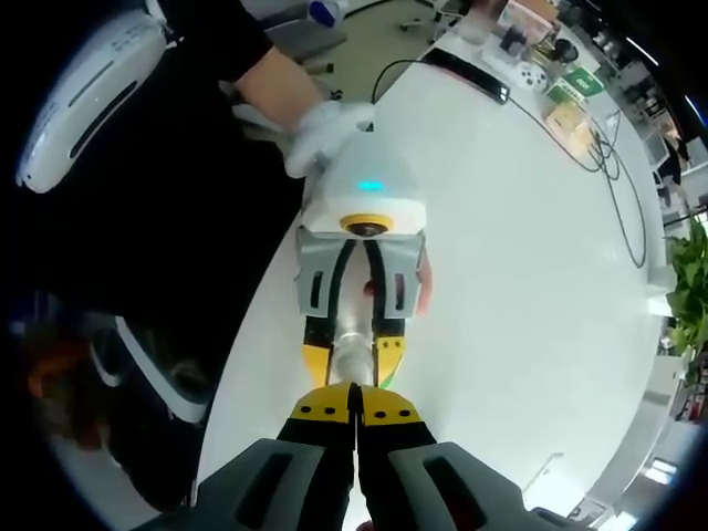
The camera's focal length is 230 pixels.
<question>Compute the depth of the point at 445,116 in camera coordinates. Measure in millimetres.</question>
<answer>263 mm</answer>
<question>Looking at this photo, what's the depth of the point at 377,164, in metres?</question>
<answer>0.101 m</answer>
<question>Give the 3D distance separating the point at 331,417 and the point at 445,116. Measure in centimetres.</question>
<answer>35.8 cm</answer>
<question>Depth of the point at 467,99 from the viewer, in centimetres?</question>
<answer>27.1 cm</answer>
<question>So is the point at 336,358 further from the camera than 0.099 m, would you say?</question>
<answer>yes</answer>
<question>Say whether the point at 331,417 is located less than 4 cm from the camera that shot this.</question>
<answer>no</answer>
